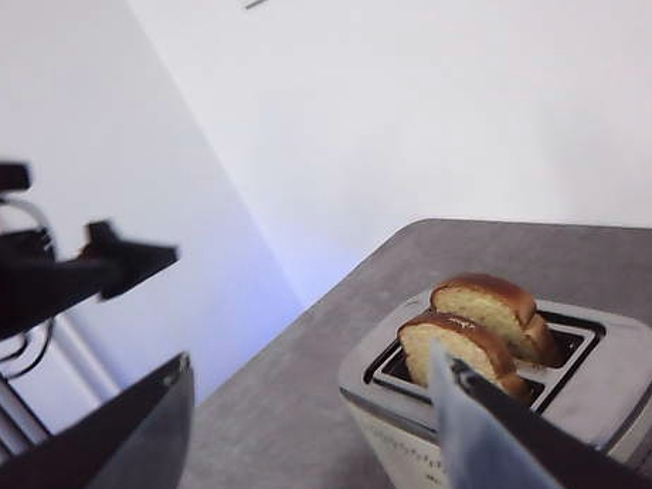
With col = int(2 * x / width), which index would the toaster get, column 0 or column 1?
column 1
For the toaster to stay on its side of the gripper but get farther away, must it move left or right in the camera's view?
right
